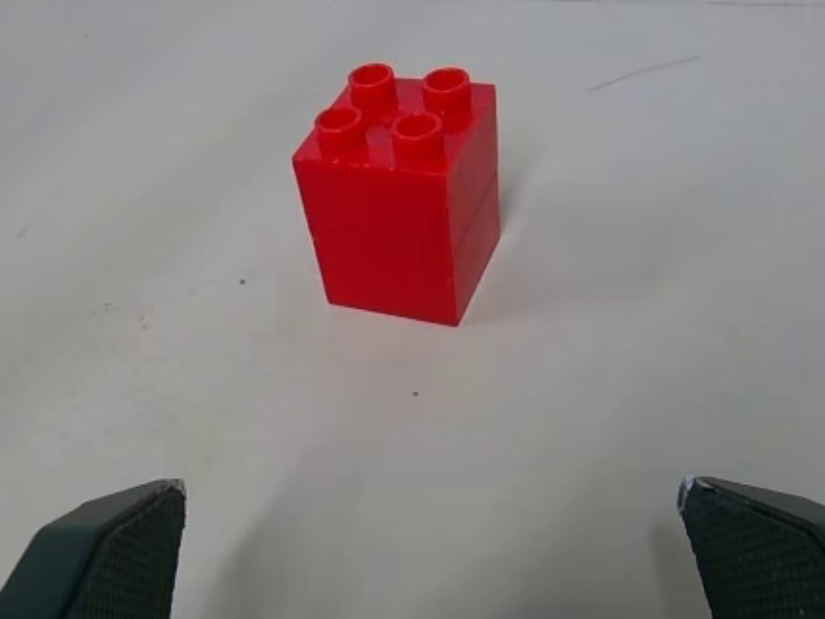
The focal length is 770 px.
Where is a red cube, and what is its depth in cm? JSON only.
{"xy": [397, 164], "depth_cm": 13.1}
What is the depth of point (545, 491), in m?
0.125
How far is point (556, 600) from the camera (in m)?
0.113
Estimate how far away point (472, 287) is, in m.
0.154
